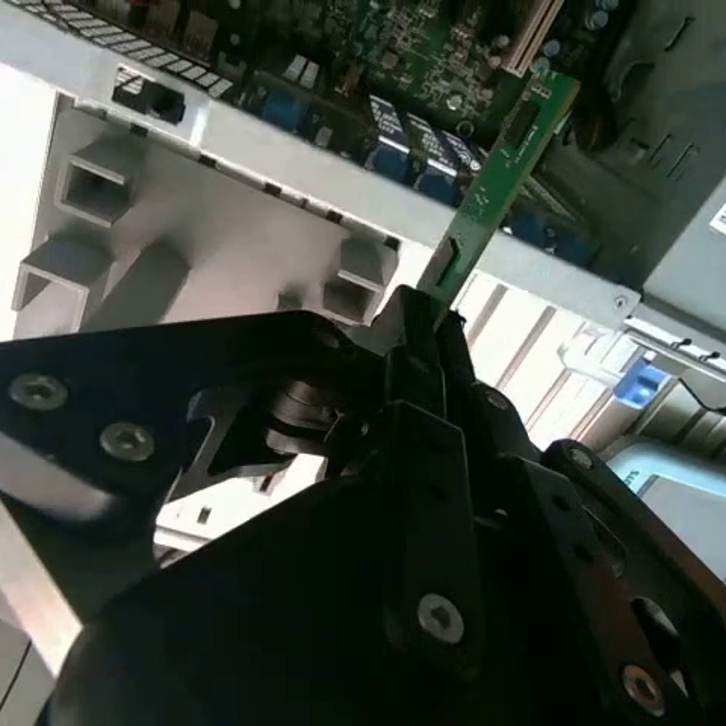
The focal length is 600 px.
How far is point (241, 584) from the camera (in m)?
0.07
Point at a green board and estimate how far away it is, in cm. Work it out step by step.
Location: (545, 102)
Edges: (430, 294), (560, 76)
Apparent size = sqrt((560 - 430)^2 + (294 - 76)^2) = 254 px
Physical size ≈ 6.1 cm
Distance from the camera = focal length * physical size / apparent size = 600 * 6.1 / 254 = 14.4 cm
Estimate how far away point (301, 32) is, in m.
0.30
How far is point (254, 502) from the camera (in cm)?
49.0
